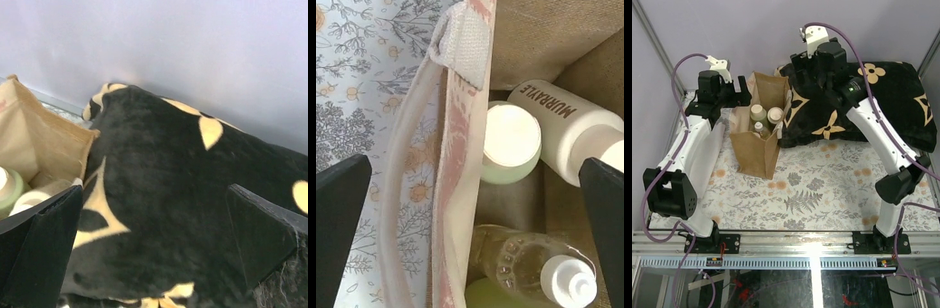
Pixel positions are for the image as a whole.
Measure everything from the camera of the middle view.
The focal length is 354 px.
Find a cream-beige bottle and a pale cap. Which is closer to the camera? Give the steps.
Cream-beige bottle: pixel (575, 125), depth ~ 28.0 cm
Pale cap: pixel (510, 143), depth ~ 25.4 cm
Compare the depths: 25.4 < 28.0
Answer: pale cap
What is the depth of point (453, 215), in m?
0.186
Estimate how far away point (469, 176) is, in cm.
20.3
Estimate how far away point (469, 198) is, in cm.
20.9
